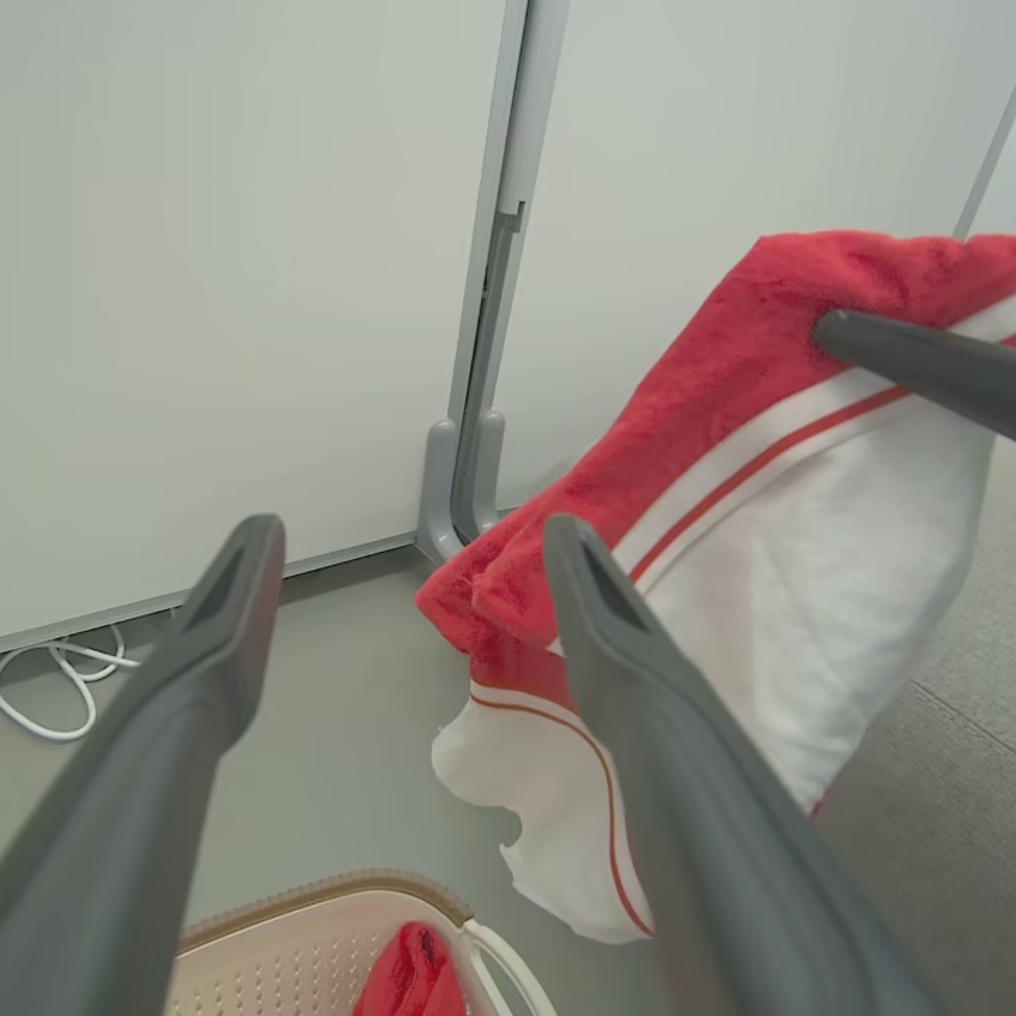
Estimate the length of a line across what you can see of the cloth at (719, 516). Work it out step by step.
Physical size ≈ 9.9 cm
Edge pixels: (618, 417), (895, 688)
Apparent size = √((895 − 618)² + (688 − 417)²) = 388 px
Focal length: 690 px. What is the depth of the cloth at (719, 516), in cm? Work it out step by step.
Distance from the camera = focal length × physical size ÷ apparent size = 690 × 9.9 ÷ 388 = 17.6 cm
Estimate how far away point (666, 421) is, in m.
0.20
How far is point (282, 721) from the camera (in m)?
0.72
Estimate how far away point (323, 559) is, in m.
0.87
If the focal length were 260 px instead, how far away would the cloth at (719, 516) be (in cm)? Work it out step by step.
Distance from the camera = focal length × physical size ÷ apparent size = 260 × 9.9 ÷ 388 = 6.6 cm
